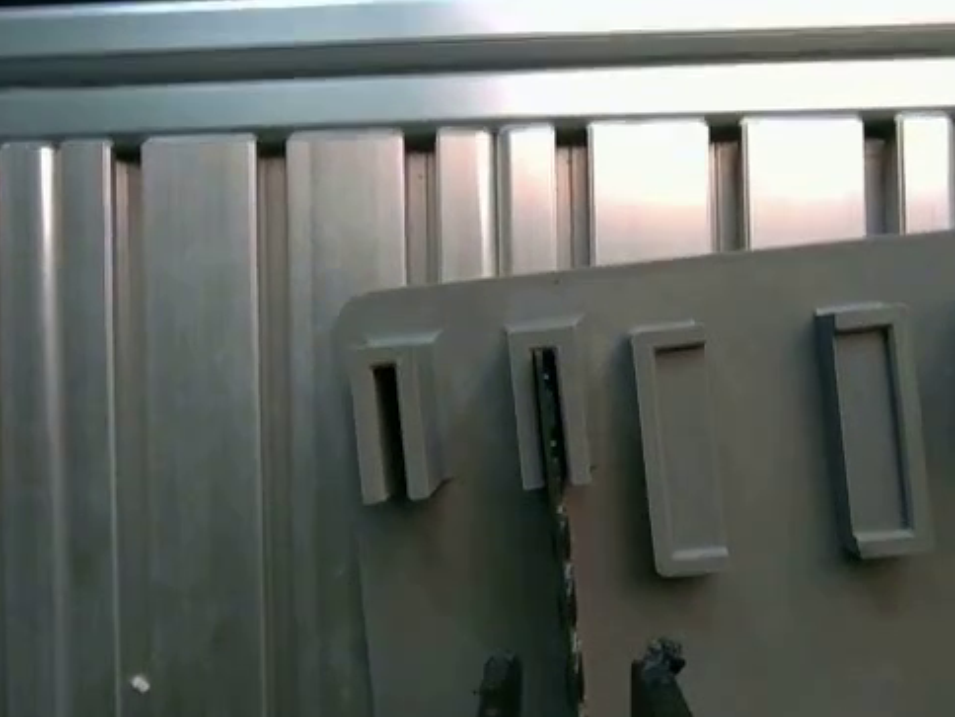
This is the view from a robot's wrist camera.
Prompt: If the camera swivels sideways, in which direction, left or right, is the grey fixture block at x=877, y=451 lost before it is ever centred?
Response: Left

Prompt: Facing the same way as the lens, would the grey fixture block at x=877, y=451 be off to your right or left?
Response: Right

